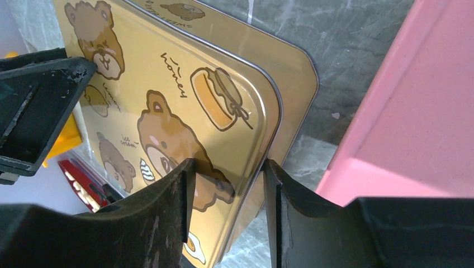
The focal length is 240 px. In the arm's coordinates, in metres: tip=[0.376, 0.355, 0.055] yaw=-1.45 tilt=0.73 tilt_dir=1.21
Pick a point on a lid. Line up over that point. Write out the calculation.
Lid: at (175, 105)
Spot straight below the gripper: (232, 163)
Gap right in the image ≈ -0.026 m
Gap up in the image ≈ 0.037 m
Image right, in the arm's axes = (cos(yaw), sin(yaw)) = (cos(-1.45), sin(-1.45)) = (0.121, -0.993)
Image up, in the arm's axes = (-sin(yaw), cos(yaw)) = (0.993, 0.121)
Move = gap right * image right + gap up * image up = -0.026 * (0.121, -0.993) + 0.037 * (0.993, 0.121) = (0.034, 0.030) m
Goal = tip + move = (0.376, 0.355) + (0.034, 0.030) = (0.410, 0.385) m
Distance to move = sqrt(0.034^2 + 0.030^2) = 0.045 m
Lined up before the move (within 0.02 m)? 0.045 >= 0.02, so no
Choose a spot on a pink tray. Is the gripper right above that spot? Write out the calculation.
Pink tray: at (403, 156)
Spot straight below the gripper: (232, 163)
Gap right in the image ≈ 0.082 m
Gap up in the image ≈ 0.017 m
Image right, in the arm's axes = (cos(yaw), sin(yaw)) = (cos(-1.45), sin(-1.45)) = (0.121, -0.993)
Image up, in the arm's axes = (-sin(yaw), cos(yaw)) = (0.993, 0.121)
Move = gap right * image right + gap up * image up = 0.082 * (0.121, -0.993) + 0.017 * (0.993, 0.121) = (0.027, -0.079) m
Goal = tip + move = (0.376, 0.355) + (0.027, -0.079) = (0.403, 0.276) m
Distance to move = sqrt(0.027^2 + (-0.079)^2) = 0.083 m
Lined up (within 0.02 m)? 0.083 >= 0.02, so no
